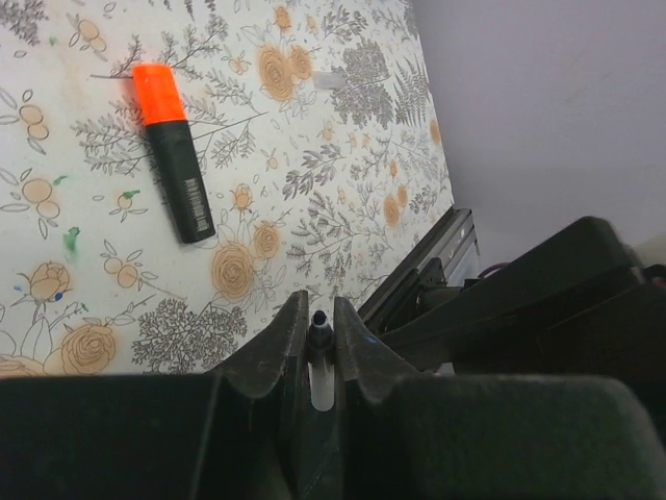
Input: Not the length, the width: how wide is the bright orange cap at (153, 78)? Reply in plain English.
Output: About 2.3 cm, judging by the image.
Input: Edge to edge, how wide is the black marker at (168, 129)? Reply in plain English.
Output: Around 2.3 cm across.
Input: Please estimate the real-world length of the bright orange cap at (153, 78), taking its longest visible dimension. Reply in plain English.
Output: It comes to about 3.3 cm.
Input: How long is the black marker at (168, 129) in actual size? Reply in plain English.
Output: 10.4 cm or so.
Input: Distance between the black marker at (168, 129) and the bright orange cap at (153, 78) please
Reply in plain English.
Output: Around 2.9 cm, point to point.
